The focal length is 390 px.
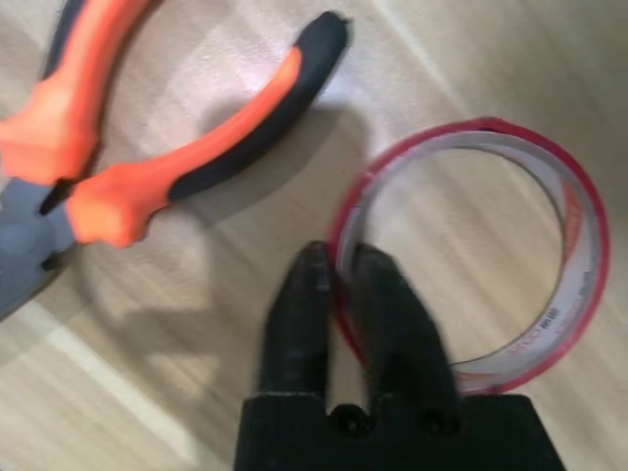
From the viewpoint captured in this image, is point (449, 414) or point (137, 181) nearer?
point (449, 414)

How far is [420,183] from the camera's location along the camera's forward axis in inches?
4.91

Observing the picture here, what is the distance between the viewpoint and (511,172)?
0.413ft

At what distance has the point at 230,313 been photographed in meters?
0.128

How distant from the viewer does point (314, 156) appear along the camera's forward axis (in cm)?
12.2

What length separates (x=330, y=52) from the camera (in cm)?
11.0

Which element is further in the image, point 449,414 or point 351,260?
point 351,260

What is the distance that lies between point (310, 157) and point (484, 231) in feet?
0.203

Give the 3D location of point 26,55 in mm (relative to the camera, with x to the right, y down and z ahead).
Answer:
(-81, -51, 112)

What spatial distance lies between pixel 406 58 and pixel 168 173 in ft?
0.258

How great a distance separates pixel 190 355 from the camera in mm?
129

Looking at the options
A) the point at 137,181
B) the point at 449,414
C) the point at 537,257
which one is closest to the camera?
the point at 449,414

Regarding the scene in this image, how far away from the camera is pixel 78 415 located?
131 millimetres

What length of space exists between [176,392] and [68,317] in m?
0.043

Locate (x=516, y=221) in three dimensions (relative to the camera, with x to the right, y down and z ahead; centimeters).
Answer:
(6.9, -0.4, 12.8)

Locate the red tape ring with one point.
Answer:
(549, 255)

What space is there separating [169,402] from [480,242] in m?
0.118

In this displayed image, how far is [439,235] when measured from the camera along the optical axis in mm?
127
